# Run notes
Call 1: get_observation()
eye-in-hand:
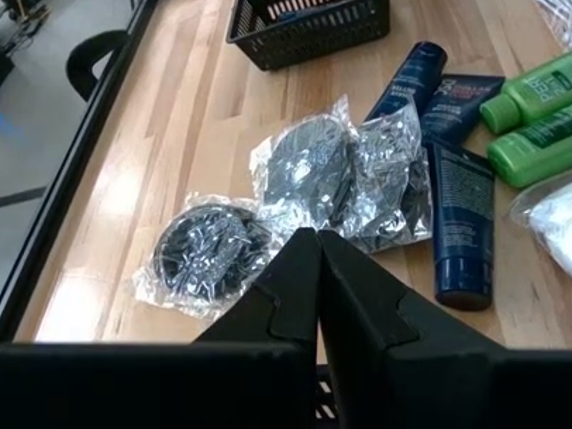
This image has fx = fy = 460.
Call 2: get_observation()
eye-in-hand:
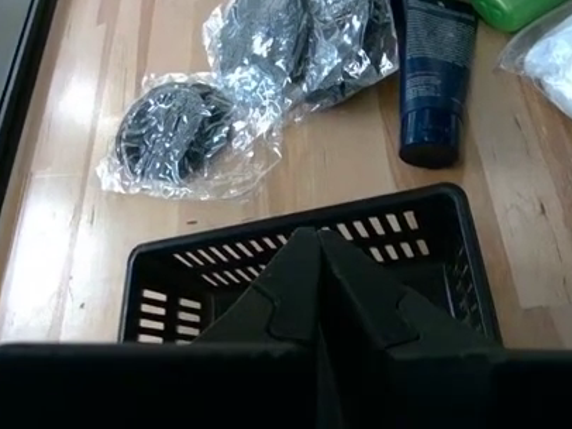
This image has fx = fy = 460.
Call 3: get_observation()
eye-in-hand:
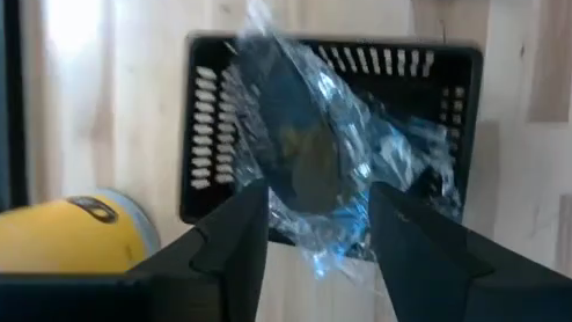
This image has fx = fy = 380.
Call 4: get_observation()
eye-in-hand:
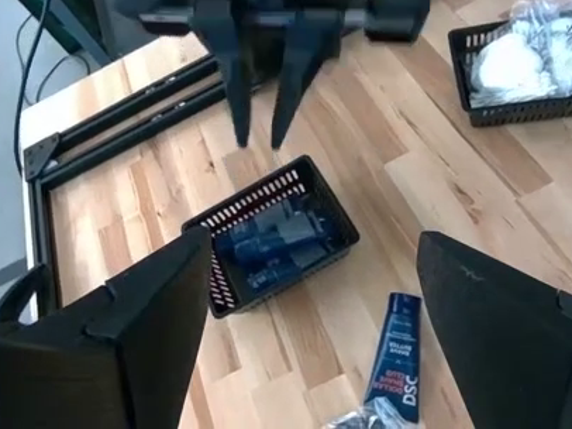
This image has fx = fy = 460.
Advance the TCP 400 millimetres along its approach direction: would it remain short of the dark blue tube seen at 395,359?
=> No.
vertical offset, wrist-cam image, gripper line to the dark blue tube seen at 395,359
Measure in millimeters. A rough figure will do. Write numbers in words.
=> Down by two hundred twenty-seven millimetres.
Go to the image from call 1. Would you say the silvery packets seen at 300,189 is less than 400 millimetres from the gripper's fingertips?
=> Yes.
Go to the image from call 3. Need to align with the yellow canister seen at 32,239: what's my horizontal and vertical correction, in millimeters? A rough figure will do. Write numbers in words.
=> Left by one hundred sixty-two millimetres and down by seventy-eight millimetres.
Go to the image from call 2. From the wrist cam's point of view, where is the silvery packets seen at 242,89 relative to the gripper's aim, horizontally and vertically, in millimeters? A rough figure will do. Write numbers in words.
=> Left by thirty-two millimetres and up by nine millimetres.
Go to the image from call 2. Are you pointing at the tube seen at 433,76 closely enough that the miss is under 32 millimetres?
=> No.
